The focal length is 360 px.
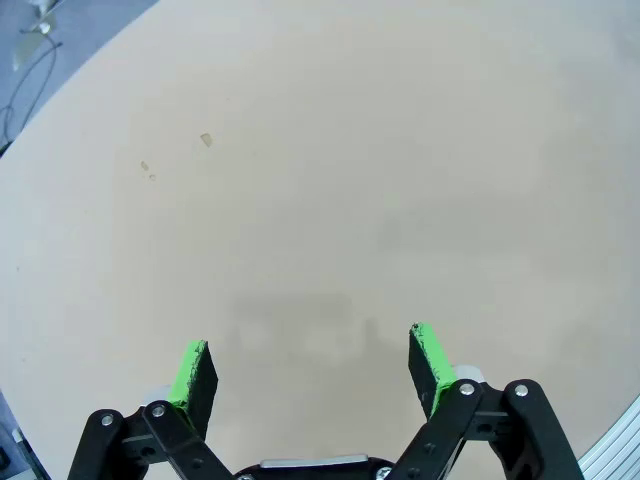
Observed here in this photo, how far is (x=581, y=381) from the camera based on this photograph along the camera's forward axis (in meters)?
0.222

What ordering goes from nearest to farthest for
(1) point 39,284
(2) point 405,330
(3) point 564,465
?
(3) point 564,465 < (2) point 405,330 < (1) point 39,284

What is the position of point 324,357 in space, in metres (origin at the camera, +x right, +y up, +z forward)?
(-0.002, -0.071, 0.248)

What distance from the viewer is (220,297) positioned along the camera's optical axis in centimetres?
26.0

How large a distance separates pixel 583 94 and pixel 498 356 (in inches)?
9.46

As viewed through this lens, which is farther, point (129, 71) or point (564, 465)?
point (129, 71)

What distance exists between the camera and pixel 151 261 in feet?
0.883

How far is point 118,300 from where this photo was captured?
0.270 metres

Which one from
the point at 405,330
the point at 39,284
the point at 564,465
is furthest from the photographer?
the point at 39,284

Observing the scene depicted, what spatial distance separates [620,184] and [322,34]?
288mm

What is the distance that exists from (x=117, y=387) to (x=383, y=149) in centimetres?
29.6

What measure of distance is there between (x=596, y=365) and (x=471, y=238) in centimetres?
15.1

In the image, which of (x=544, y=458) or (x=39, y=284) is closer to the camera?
(x=544, y=458)

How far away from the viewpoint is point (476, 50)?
254mm

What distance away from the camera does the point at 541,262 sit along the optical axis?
0.235 meters

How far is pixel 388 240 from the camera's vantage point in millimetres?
250

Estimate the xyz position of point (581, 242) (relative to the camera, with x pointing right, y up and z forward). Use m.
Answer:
(0.198, 0.012, 0.232)

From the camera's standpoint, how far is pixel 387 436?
238 millimetres

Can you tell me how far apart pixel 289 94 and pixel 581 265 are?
0.267 meters

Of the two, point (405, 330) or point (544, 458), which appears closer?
point (544, 458)

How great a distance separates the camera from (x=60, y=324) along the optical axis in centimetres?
27.5

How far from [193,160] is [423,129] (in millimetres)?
183

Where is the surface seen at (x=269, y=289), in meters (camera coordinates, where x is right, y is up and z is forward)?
(-0.041, -0.023, 0.257)
